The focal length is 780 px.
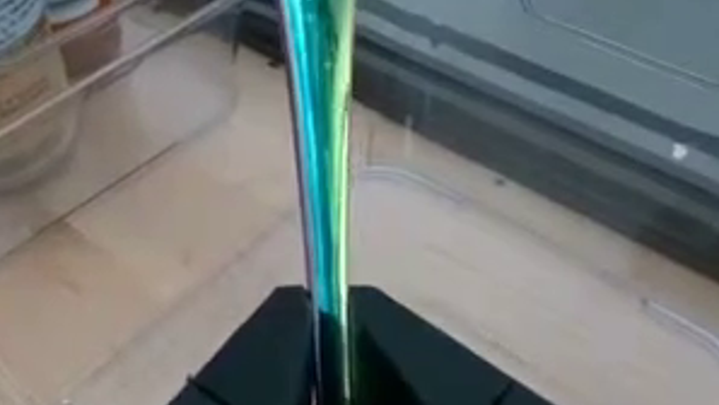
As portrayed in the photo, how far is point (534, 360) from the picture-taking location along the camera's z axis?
8.99 inches

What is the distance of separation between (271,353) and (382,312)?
2.0 cm

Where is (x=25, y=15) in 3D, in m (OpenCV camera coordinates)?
(-0.101, -0.056, 0.222)

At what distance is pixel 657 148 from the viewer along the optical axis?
24.4cm

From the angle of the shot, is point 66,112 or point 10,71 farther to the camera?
point 66,112

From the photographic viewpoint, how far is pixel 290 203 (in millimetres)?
264

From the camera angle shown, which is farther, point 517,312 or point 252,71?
point 252,71

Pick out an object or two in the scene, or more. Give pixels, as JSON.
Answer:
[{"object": "thin green strip", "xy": [305, 83]}]

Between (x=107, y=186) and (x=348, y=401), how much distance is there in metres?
0.195

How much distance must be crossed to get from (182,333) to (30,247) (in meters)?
0.065

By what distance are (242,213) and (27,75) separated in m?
0.083

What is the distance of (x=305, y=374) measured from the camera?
3.10 inches

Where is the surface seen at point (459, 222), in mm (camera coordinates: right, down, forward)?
(31, 7, 262)

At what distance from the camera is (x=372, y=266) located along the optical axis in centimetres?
24.8

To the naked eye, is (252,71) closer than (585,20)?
No

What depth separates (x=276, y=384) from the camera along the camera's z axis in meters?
0.074

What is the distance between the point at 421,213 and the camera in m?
0.264

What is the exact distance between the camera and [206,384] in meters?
0.074
